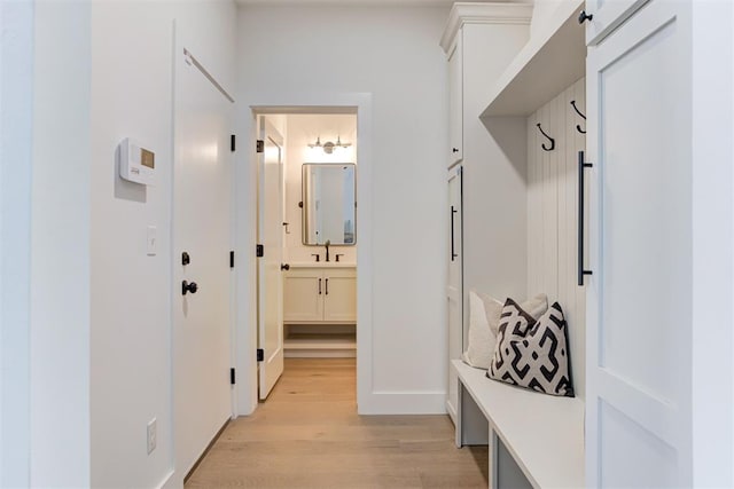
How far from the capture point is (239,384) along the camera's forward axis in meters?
2.97

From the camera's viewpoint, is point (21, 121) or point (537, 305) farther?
point (537, 305)

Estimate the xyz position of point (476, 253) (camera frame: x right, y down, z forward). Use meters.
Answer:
(0.59, 0.05, 2.52)

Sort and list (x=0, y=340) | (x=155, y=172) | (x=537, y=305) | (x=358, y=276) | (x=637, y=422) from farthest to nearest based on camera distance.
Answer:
(x=358, y=276) → (x=537, y=305) → (x=155, y=172) → (x=637, y=422) → (x=0, y=340)

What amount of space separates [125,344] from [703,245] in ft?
5.44

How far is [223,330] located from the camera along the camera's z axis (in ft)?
9.05

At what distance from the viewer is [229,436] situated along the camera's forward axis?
8.69 ft

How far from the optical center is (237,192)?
117 inches

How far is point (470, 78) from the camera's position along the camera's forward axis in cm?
255

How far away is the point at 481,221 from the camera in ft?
8.26

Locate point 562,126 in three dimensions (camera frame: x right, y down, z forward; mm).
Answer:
(873, -527, 2102)

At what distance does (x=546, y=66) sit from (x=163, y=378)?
1.96m

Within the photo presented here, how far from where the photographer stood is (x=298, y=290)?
4.42 metres

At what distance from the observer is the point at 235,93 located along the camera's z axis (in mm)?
2977

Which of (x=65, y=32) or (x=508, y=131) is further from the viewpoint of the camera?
(x=508, y=131)

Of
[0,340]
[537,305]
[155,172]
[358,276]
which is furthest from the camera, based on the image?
[358,276]

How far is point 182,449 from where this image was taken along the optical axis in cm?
214

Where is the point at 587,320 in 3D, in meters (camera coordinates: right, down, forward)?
(0.51, 0.18, 1.10)

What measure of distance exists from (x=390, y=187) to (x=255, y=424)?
1.68m

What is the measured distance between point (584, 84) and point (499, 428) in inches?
54.1

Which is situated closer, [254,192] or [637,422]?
[637,422]

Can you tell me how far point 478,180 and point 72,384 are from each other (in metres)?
2.23

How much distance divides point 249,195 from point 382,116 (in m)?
0.99
